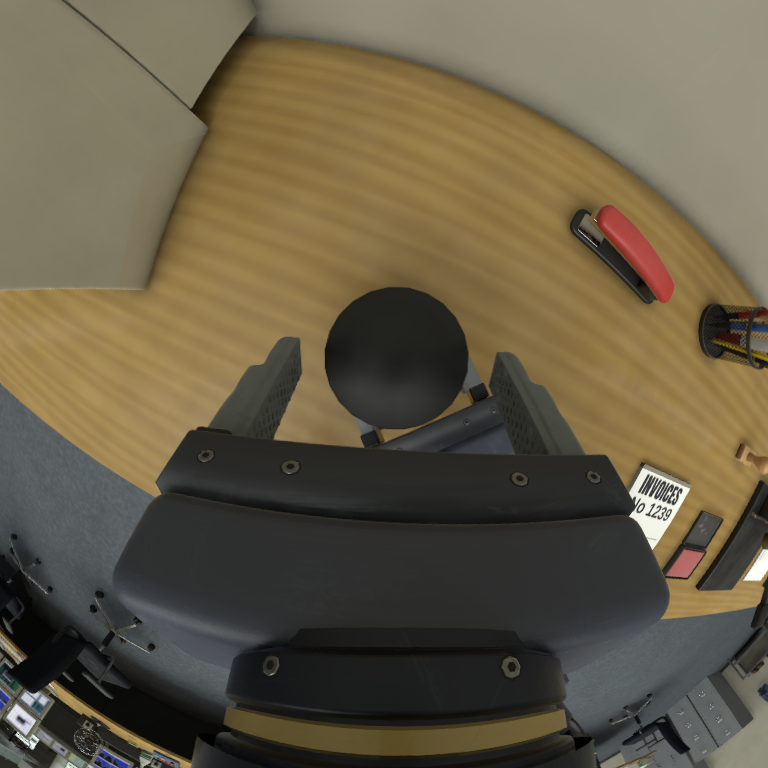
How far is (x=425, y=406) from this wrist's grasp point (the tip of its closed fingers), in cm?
2.6

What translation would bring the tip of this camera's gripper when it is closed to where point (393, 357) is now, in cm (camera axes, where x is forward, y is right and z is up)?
(-0.1, -0.2, 0.2)

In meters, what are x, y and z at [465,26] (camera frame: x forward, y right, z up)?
(0.197, 0.079, 0.346)

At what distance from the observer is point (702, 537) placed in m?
0.416

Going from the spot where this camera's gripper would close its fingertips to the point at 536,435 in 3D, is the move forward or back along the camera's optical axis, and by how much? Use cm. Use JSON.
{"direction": "back", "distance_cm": 5.5}

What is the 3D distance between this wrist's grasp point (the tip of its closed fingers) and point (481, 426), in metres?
0.098

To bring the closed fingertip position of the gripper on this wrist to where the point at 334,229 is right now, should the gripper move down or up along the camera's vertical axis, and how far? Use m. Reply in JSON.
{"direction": "up", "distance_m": 0.148}

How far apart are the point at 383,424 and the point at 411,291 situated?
66 mm

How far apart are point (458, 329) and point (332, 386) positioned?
66 mm

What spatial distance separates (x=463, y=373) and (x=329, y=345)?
0.066m

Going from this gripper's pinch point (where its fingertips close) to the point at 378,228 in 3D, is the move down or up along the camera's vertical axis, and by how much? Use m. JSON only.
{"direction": "up", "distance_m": 0.148}

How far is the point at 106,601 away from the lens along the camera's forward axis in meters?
1.628

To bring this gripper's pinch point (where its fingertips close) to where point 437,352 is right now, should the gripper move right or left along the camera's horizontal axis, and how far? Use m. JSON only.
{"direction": "right", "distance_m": 0.019}

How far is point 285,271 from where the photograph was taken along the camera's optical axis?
33.7cm

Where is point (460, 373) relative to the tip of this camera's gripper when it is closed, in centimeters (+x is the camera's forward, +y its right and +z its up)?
(0.0, 3.0, -0.6)

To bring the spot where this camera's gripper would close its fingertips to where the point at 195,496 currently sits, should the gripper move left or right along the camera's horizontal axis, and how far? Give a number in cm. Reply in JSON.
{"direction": "left", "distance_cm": 4.6}

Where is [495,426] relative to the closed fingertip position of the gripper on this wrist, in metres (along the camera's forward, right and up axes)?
(0.066, 0.071, -0.040)

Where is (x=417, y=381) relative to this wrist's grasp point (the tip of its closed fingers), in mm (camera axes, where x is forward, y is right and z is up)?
(1, 9, -9)

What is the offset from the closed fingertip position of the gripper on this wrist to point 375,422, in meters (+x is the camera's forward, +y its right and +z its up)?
(0.006, -0.011, -0.030)

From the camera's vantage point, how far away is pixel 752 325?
0.799ft
